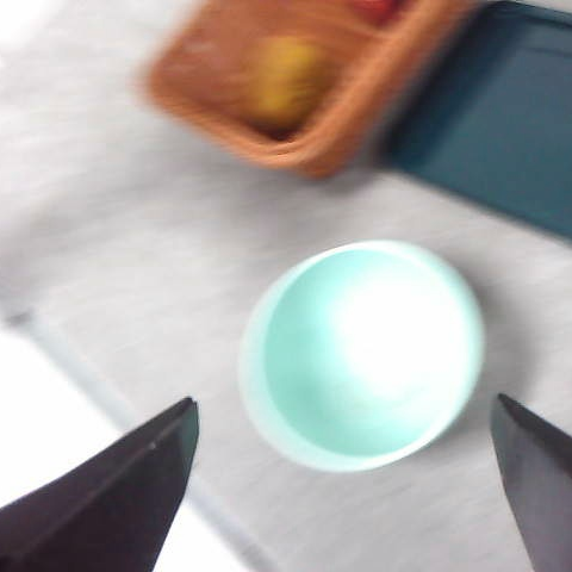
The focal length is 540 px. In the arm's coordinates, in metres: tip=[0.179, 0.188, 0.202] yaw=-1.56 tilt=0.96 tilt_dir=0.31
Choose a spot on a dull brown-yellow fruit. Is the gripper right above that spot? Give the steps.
Dull brown-yellow fruit: at (291, 70)
Where the gripper would land: (482, 515)
Gap right in the image: about -0.090 m
Gap up in the image: about 0.290 m
Image right, in the arm's axes = (cos(yaw), sin(yaw)) = (cos(-1.56), sin(-1.56)) = (0.011, -1.000)
Image up, in the arm's axes = (-sin(yaw), cos(yaw)) = (1.000, 0.011)
Move = gap right * image right + gap up * image up = -0.090 * (0.011, -1.000) + 0.290 * (1.000, 0.011) = (0.289, 0.093) m
New position = tip + move = (0.179, 0.188) + (0.289, 0.093) = (0.468, 0.281) m
Length of the move = sqrt(0.289^2 + 0.093^2) = 0.304 m
Lined up (within 0.02 m)? 0.304 >= 0.02, so no
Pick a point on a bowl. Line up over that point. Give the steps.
Bowl: at (362, 348)
Where the gripper would land: (482, 515)
Gap right in the image: about -0.059 m
Gap up in the image: about 0.095 m
Image right, in the arm's axes = (cos(yaw), sin(yaw)) = (cos(-1.56), sin(-1.56)) = (0.011, -1.000)
Image up, in the arm's axes = (-sin(yaw), cos(yaw)) = (1.000, 0.011)
Move = gap right * image right + gap up * image up = -0.059 * (0.011, -1.000) + 0.095 * (1.000, 0.011) = (0.094, 0.060) m
New position = tip + move = (0.179, 0.188) + (0.094, 0.060) = (0.273, 0.248) m
Length of the move = sqrt(0.094^2 + 0.060^2) = 0.112 m
Lined up to begin with (within 0.02 m)? 0.112 >= 0.02, so no
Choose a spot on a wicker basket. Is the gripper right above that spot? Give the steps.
Wicker basket: at (196, 80)
Where the gripper would land: (482, 515)
Gap right in the image: about -0.186 m
Gap up in the image: about 0.333 m
Image right, in the arm's axes = (cos(yaw), sin(yaw)) = (cos(-1.56), sin(-1.56)) = (0.011, -1.000)
Image up, in the arm's axes = (-sin(yaw), cos(yaw)) = (1.000, 0.011)
Move = gap right * image right + gap up * image up = -0.186 * (0.011, -1.000) + 0.333 * (1.000, 0.011) = (0.331, 0.190) m
New position = tip + move = (0.179, 0.188) + (0.331, 0.190) = (0.510, 0.378) m
Length of the move = sqrt(0.331^2 + 0.190^2) = 0.382 m
Lined up (within 0.02 m)? 0.382 >= 0.02, so no
